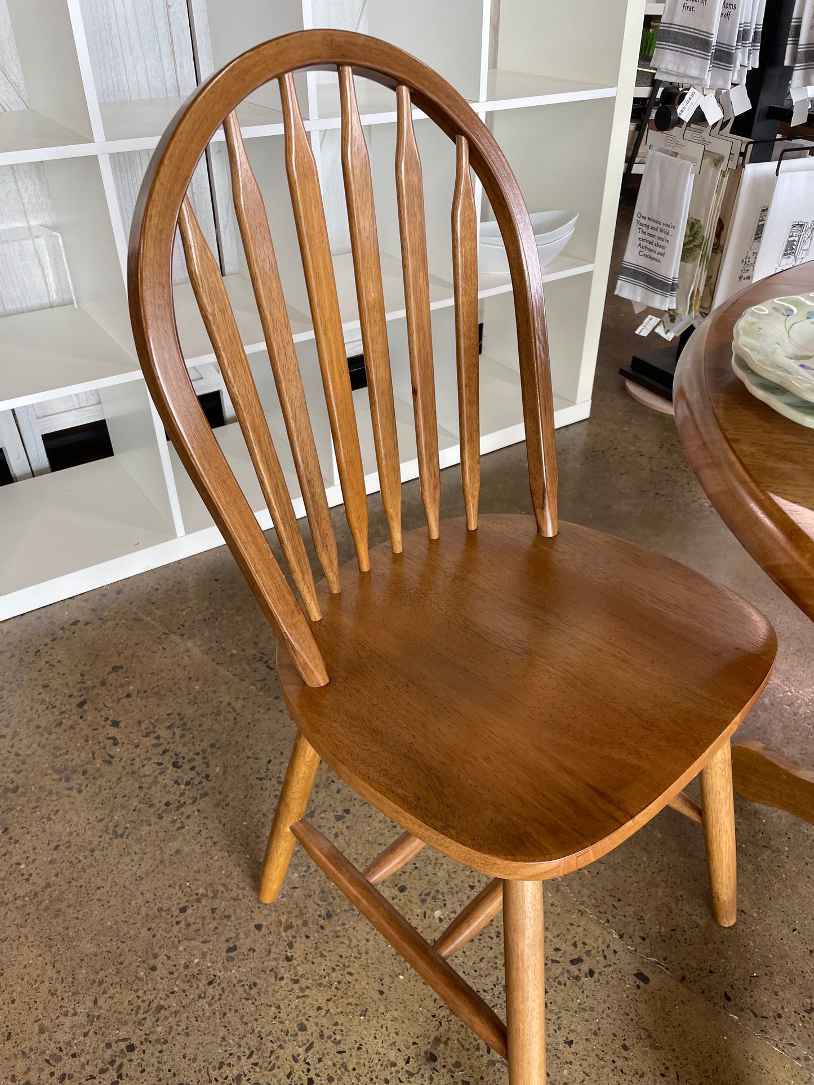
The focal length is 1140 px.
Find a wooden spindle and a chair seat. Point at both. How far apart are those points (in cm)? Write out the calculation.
Wooden spindle: pixel (324, 315), depth ≈ 100.7 cm
Chair seat: pixel (525, 689), depth ≈ 97.4 cm
Offset in the image plane ≈ 37.0 cm
Depth offset = 100.7 - 97.4 = 3.3 cm
Straight-line distance = √(offset in the image plane² + depth offset²) = √(37.0² + 3.3²) = 37.1 cm
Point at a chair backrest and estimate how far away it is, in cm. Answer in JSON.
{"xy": [324, 312], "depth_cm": 100.7}
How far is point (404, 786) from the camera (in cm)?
88.1
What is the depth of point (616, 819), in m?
0.851
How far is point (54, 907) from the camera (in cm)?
128.0
